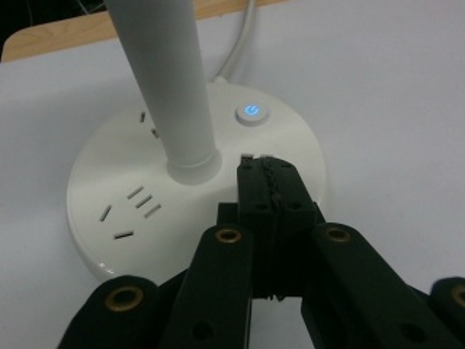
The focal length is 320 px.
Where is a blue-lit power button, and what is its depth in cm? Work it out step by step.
Pixel: (252, 112)
Edges: (237, 114), (268, 114)
Apparent span = 268 − 237 = 31 px
Actual span ≈ 1.5 cm
Distance from the camera = focal length × actual span / apparent span = 320 × 1.5 / 31 = 15.5 cm
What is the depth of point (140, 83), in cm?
10.0
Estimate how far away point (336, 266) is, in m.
0.06
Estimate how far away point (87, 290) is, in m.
0.14
